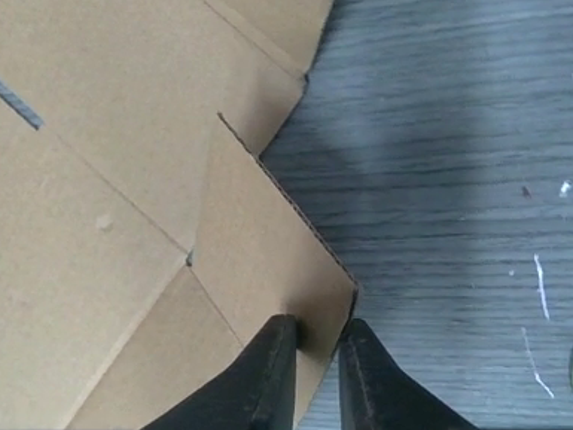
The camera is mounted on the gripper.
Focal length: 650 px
Operator: Relative to the camera, is point [88, 380] farther off than point [347, 171]?
(A) No (B) Yes
Robot: B
Operator: i need the depth for point [448, 29]
(A) 0.153m (B) 0.249m
Robot: A
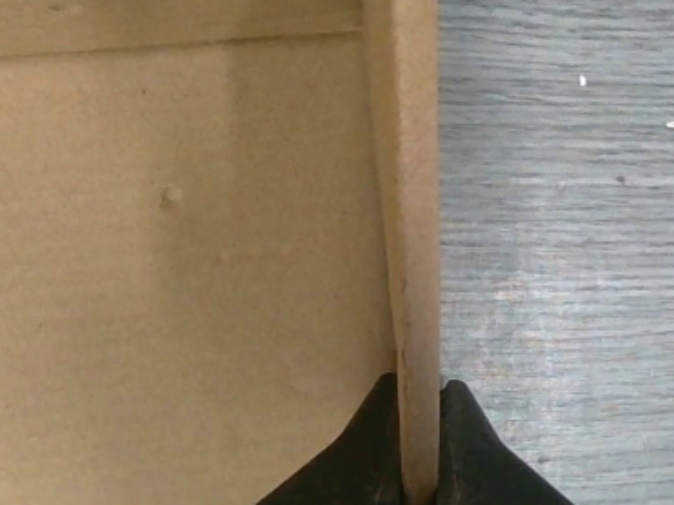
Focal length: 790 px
Operator: i need the depth for point [625, 433]
(A) 0.157m (B) 0.271m
Robot: A
